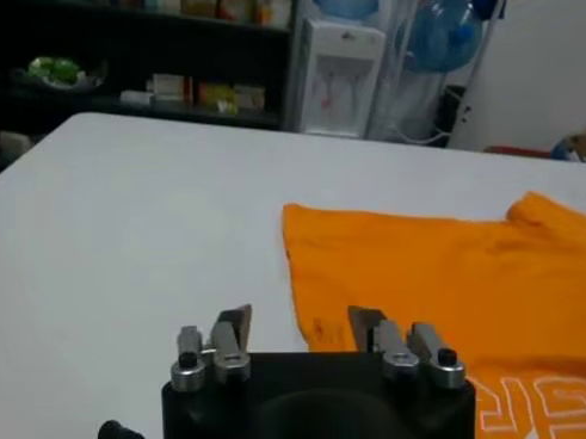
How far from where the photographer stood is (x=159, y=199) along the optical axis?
18.33 inches

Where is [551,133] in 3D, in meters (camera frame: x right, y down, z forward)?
(1.449, -0.483, 2.211)

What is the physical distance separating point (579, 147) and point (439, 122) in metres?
0.803

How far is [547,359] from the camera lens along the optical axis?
32.6 centimetres

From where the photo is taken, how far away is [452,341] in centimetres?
33.5

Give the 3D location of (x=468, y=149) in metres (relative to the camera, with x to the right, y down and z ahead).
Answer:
(0.987, -0.392, 2.226)

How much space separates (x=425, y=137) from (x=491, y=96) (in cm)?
39.1

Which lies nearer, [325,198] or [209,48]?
[325,198]

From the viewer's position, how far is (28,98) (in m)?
1.614

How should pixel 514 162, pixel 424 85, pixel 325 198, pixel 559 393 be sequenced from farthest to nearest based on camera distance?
pixel 424 85 > pixel 514 162 > pixel 325 198 > pixel 559 393

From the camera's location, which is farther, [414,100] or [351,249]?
[414,100]

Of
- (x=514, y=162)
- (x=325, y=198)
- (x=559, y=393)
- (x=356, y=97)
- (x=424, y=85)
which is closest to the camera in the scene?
(x=559, y=393)

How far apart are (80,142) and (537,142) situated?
2.402 metres

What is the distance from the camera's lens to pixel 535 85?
2064mm

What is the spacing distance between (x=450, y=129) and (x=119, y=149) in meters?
1.677

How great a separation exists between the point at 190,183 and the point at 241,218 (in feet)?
0.334

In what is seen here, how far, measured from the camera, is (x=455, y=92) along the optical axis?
1932mm

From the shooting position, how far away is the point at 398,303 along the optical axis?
0.366 metres

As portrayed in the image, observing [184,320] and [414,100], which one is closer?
[184,320]

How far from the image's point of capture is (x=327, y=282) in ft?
1.234

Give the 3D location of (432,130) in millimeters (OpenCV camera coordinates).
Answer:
(729, -464, 2066)

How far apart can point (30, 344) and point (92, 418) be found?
0.083 m

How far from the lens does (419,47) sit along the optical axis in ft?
5.224
